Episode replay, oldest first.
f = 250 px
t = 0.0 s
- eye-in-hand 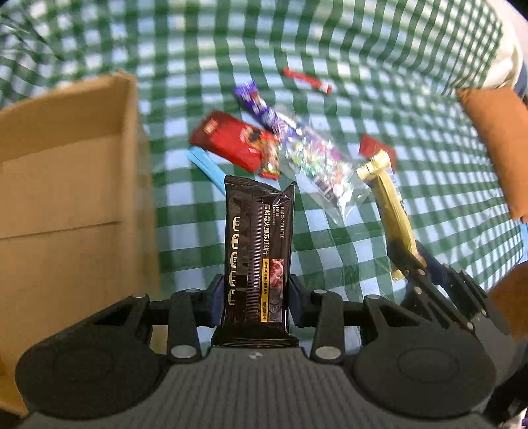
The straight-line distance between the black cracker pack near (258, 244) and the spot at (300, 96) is 14 inches.
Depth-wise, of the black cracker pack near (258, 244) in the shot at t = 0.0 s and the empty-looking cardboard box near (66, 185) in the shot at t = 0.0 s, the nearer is the black cracker pack.
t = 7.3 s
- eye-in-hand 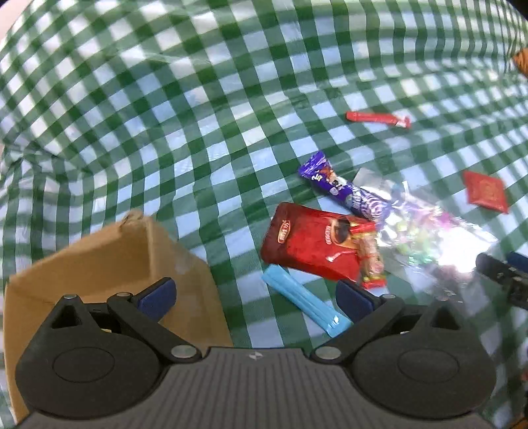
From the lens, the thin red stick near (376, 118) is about 13 inches away.
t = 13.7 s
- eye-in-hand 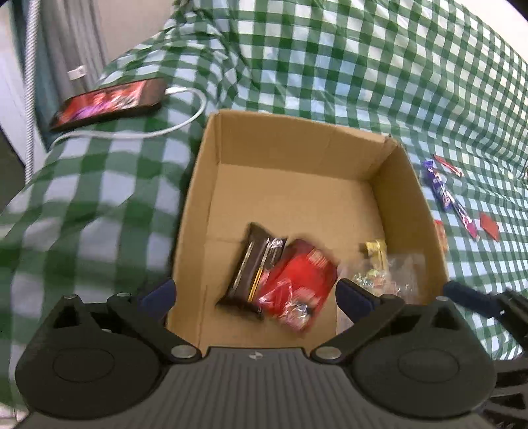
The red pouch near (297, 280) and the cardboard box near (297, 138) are 8 inches apart.
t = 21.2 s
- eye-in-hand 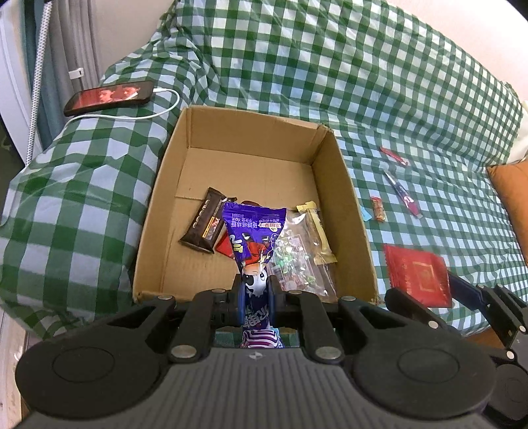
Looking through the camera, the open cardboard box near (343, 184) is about 15 inches away.
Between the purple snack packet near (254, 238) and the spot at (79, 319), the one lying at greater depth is the spot at (79, 319).
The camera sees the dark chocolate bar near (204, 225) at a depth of 14 inches.
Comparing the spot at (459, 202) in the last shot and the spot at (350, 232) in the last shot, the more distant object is the spot at (459, 202) in the last shot.
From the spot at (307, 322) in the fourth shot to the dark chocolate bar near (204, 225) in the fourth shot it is 12 inches.
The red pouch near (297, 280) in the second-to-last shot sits 11 inches from the camera.
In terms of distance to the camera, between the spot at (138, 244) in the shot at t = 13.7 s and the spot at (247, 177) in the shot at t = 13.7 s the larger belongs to the spot at (247, 177) in the shot at t = 13.7 s.
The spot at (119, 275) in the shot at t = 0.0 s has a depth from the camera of 9 inches.
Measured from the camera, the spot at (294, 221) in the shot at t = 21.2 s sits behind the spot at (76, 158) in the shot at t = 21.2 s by 6 inches.
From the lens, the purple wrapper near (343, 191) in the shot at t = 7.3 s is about 10 inches away.
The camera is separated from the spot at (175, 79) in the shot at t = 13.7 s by 12 inches.
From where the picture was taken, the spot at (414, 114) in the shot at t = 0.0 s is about 19 inches away.
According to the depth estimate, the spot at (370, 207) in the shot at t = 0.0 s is 14 inches from the camera.
